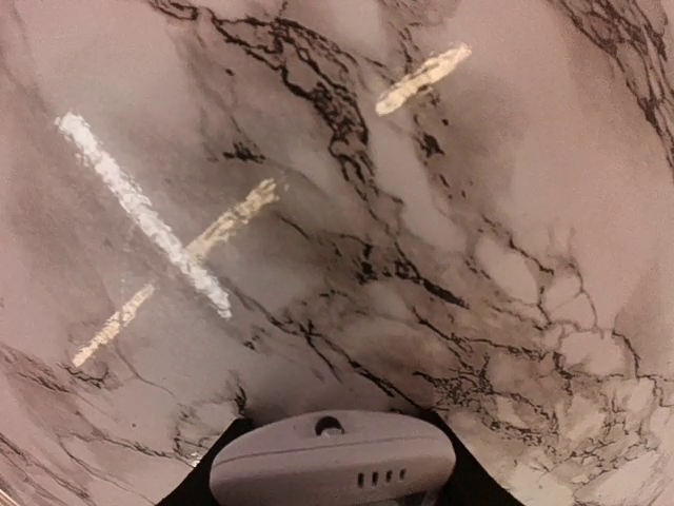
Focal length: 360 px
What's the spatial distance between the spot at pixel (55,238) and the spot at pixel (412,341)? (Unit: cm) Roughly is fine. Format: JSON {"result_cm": 9}
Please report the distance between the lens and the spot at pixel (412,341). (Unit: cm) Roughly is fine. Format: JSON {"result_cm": 8}
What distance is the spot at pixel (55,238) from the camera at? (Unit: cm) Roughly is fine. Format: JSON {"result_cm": 7}
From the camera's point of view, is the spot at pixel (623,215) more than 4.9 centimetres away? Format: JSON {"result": true}
